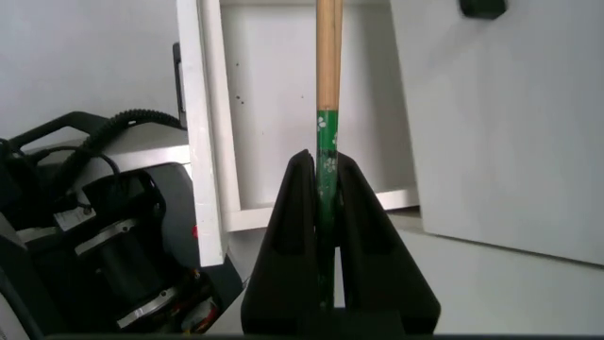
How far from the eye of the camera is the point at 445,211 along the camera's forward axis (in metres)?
0.232

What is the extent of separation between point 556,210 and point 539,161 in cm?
2.5

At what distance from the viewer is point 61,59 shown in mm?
720

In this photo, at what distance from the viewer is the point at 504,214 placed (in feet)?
0.590

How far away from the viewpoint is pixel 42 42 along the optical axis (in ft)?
2.350

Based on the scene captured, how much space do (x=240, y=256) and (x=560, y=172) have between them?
0.488 meters

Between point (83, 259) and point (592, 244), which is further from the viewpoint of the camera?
point (83, 259)

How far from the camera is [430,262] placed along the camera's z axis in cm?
25.8

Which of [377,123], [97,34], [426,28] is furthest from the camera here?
[97,34]

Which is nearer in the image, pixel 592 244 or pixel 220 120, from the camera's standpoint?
pixel 592 244

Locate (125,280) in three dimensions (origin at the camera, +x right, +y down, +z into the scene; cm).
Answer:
(-30.4, 19.1, 53.3)

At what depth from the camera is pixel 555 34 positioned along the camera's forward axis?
141 mm

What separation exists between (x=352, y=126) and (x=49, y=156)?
1.546 ft

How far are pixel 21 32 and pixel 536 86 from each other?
0.991 m

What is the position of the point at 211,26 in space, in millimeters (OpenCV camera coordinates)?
(-82, -133, 283)

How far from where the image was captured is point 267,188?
420mm

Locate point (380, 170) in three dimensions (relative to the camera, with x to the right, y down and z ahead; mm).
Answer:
(108, 0, 414)

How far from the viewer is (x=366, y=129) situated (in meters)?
0.415

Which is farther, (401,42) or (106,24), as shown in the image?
(106,24)

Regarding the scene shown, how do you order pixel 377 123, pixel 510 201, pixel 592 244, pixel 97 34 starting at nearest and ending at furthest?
1. pixel 592 244
2. pixel 510 201
3. pixel 377 123
4. pixel 97 34

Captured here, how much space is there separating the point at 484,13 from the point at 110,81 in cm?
80.1

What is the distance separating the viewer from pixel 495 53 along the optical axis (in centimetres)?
17.3

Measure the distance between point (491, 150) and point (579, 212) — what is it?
0.056 m
